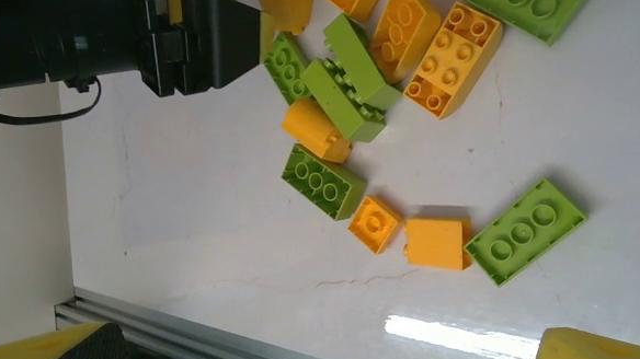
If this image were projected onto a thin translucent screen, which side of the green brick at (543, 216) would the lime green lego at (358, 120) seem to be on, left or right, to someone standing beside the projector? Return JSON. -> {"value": "left"}
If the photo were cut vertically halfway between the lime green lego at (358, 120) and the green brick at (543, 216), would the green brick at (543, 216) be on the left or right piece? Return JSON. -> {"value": "right"}
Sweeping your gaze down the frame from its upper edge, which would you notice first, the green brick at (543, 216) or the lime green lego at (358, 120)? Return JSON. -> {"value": "the lime green lego"}
